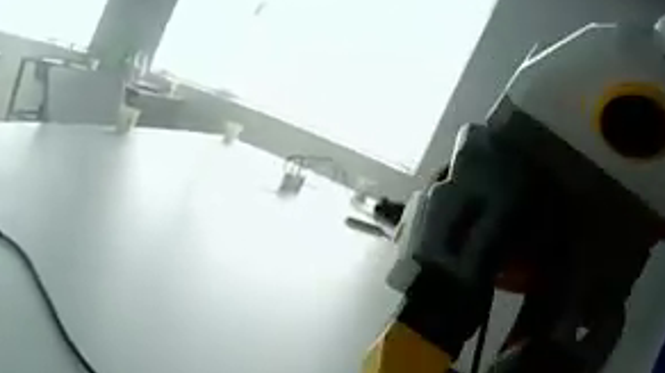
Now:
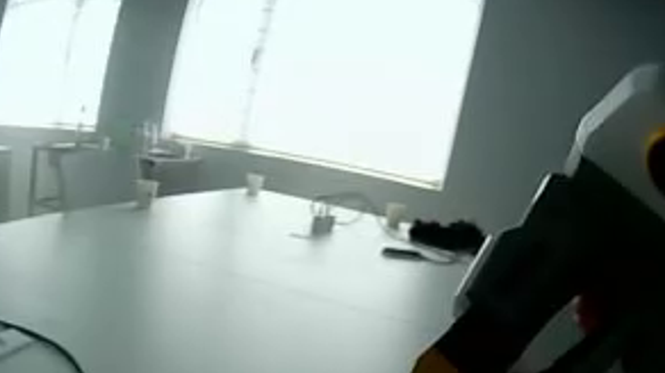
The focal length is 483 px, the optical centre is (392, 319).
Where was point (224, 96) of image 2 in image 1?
[219, 42]
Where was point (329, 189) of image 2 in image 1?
[304, 151]
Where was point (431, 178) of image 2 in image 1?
[406, 162]
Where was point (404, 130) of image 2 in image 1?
[390, 110]
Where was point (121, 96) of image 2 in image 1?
[120, 23]
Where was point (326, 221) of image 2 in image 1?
[296, 181]
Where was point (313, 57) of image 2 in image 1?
[316, 21]
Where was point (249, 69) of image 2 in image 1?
[251, 20]
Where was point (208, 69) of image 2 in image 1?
[211, 12]
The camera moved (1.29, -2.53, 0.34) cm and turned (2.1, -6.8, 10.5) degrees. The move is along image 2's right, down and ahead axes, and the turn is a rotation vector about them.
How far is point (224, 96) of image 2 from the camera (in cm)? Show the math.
In image 1: (219, 42)
Lens distortion: too large to triangulate
Depth ~ 272.2 cm
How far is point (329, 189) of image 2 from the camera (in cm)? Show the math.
In image 1: (304, 151)
Lens distortion: too large to triangulate
Depth ~ 265.1 cm
